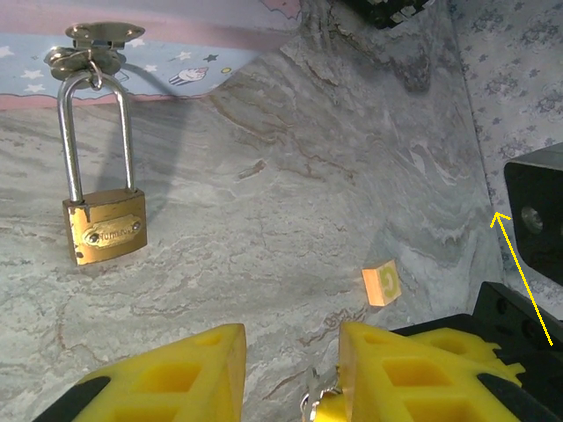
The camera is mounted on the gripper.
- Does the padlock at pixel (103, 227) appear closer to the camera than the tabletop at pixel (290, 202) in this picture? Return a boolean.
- True
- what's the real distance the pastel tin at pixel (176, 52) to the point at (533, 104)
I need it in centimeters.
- About 59.4cm
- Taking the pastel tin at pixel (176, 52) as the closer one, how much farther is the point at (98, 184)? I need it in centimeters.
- About 2.0cm
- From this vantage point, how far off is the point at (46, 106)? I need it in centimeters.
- About 14.3cm
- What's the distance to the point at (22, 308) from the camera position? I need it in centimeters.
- About 12.8cm
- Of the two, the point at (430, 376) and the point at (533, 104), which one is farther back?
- The point at (533, 104)
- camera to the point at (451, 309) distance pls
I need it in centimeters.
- About 38.8cm
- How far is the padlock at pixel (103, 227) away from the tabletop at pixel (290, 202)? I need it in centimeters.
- About 13.0cm
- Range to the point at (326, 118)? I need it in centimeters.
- About 28.4cm
